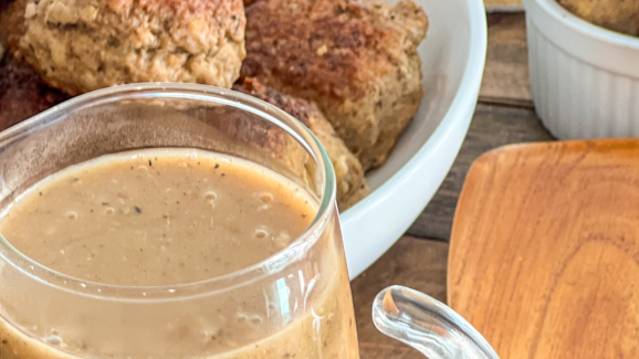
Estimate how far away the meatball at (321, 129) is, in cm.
59.2
